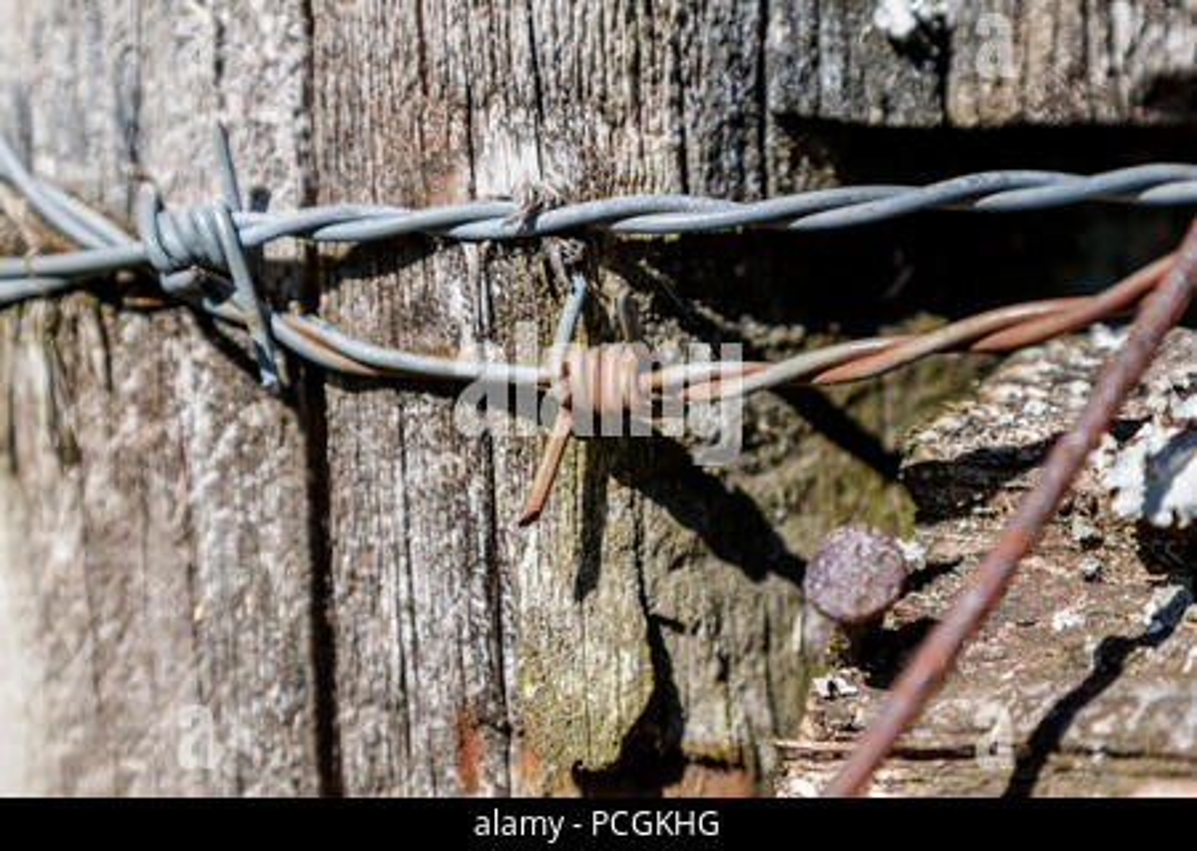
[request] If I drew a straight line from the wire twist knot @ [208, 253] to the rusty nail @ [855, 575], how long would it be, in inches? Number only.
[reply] 3.3
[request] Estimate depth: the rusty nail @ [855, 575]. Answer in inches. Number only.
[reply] 6.9
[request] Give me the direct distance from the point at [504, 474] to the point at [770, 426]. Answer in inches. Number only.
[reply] 1.5
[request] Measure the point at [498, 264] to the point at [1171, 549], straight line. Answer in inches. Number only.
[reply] 3.2
